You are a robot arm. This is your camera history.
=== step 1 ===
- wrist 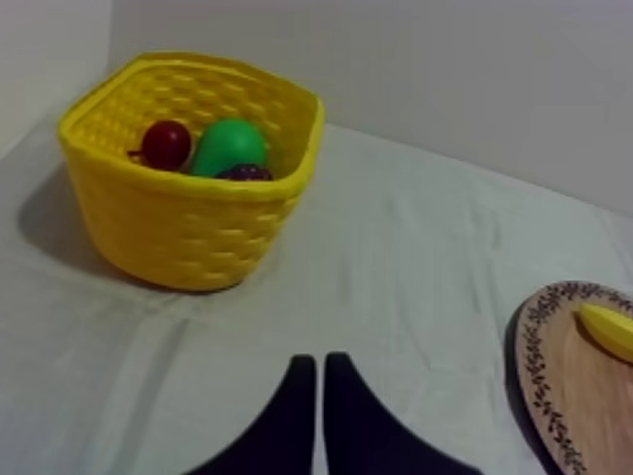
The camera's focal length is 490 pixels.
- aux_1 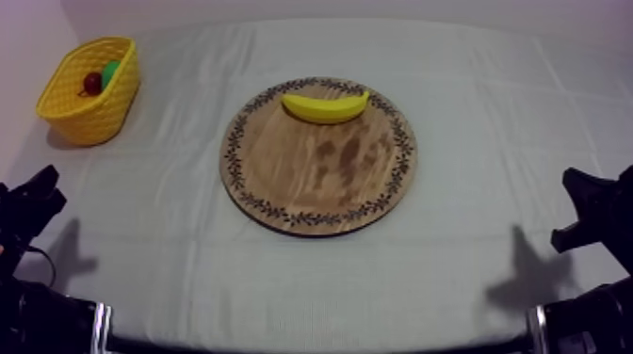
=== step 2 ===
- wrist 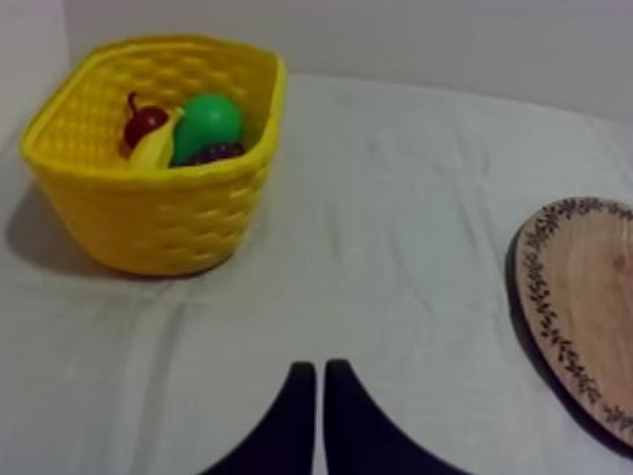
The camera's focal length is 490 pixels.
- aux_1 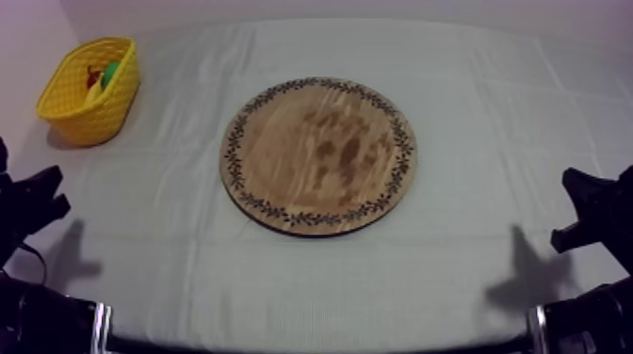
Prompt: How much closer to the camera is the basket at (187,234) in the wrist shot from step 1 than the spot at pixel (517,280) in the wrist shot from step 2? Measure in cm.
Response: 5.8 centimeters.

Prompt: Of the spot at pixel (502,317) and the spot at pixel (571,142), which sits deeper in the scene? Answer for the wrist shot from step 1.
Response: The spot at pixel (571,142).

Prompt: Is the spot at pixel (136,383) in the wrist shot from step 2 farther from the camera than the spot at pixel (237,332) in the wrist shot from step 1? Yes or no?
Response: No.

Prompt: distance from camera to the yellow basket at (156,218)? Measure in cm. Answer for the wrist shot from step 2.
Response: 29.4 centimeters.

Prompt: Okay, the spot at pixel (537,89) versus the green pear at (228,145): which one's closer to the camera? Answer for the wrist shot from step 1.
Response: The green pear at (228,145).

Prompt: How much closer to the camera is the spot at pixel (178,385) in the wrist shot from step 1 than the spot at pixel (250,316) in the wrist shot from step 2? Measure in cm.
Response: 5.0 centimeters.

